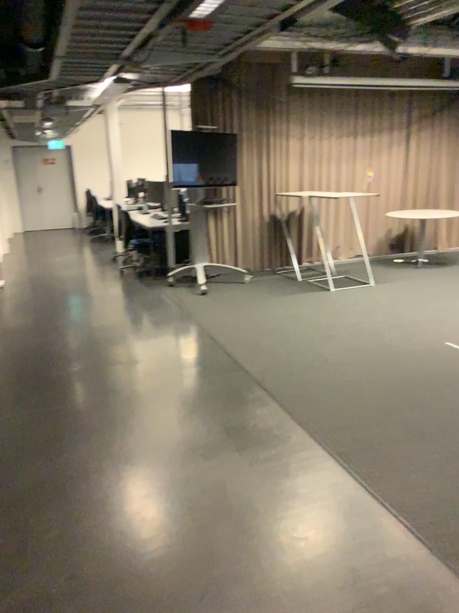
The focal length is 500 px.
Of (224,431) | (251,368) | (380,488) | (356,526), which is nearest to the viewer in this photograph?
(356,526)

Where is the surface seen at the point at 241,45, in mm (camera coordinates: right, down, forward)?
(74, -1441, 2867)

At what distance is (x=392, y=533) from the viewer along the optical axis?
2096mm

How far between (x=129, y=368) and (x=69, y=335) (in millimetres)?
1061

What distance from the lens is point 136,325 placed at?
16.0 ft

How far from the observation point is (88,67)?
301 centimetres

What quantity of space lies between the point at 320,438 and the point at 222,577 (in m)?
1.12

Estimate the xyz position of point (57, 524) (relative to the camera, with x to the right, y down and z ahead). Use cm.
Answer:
(-75, 99, 222)

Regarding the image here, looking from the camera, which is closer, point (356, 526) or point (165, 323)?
point (356, 526)

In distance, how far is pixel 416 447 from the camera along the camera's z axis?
8.91ft

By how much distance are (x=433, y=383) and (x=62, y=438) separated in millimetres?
2448

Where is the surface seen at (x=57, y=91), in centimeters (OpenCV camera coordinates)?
(-133, -162, 391)

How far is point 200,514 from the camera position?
2.26 m

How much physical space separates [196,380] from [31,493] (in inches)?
58.3

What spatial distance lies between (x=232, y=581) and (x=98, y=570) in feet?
1.72

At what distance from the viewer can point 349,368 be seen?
3799 millimetres

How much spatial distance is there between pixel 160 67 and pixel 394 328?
9.74ft

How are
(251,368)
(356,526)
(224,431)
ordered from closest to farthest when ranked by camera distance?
(356,526) → (224,431) → (251,368)

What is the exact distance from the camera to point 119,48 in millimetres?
2613

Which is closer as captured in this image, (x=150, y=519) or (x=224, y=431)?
(x=150, y=519)

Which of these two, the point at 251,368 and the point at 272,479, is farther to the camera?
the point at 251,368

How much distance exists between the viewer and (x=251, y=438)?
9.50 ft

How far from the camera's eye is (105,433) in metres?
2.97
